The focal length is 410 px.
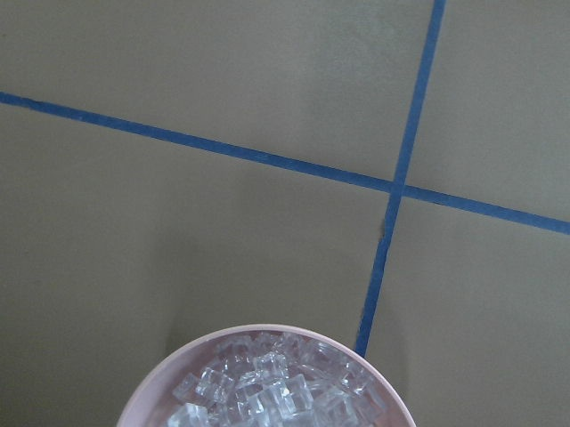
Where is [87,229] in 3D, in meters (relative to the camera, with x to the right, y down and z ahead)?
(-0.177, 0.015, 0.368)

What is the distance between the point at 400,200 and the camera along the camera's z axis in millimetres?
357

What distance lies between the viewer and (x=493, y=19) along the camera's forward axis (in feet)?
1.187

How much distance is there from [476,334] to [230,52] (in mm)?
326

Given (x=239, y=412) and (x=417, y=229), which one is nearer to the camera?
(x=239, y=412)

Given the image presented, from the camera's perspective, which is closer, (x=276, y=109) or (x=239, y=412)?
(x=239, y=412)

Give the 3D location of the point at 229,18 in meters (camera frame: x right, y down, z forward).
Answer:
(-0.051, -0.176, 0.373)

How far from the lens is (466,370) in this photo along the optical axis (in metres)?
0.347

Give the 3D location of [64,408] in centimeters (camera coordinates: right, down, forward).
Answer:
(-19.4, 17.3, 36.0)

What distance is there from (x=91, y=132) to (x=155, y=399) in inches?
9.33

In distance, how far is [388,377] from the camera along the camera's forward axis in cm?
34.9

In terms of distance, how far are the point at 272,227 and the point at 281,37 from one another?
0.171 m

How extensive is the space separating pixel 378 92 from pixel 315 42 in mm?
73

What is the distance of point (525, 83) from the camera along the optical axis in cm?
35.7

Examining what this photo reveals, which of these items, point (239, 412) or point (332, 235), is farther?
point (332, 235)

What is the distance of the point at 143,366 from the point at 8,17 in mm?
347

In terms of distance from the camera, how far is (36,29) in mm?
382

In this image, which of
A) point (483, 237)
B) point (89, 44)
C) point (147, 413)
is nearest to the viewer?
point (147, 413)

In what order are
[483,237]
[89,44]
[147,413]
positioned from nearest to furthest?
[147,413], [483,237], [89,44]

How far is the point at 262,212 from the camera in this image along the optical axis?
0.362 metres

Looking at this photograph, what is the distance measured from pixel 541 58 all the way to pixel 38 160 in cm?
45.7

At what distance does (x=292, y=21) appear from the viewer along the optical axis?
370 millimetres

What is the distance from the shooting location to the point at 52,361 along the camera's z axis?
36.3 centimetres
